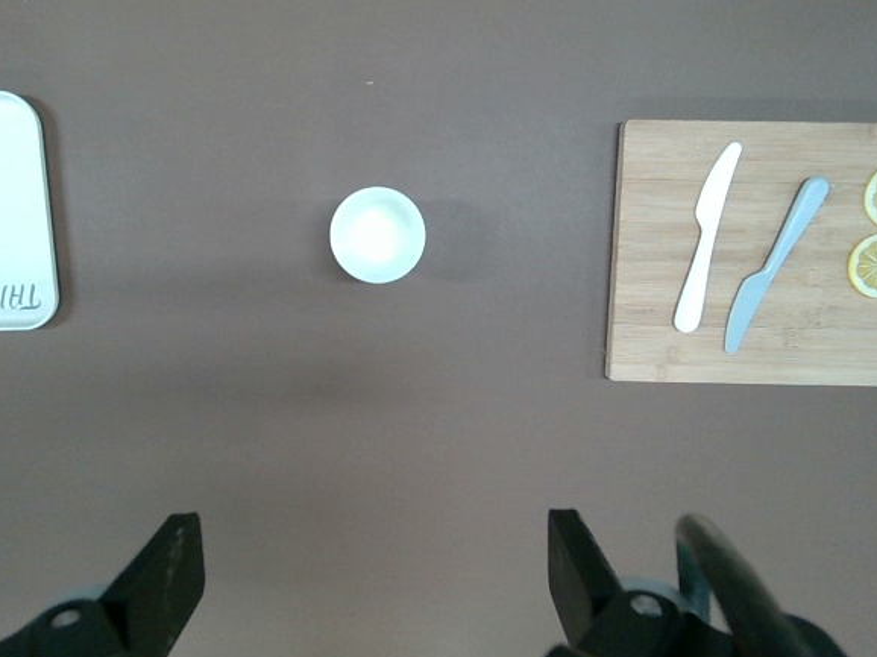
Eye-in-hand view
[INFO] tool tip to the white cup: 13.6 in
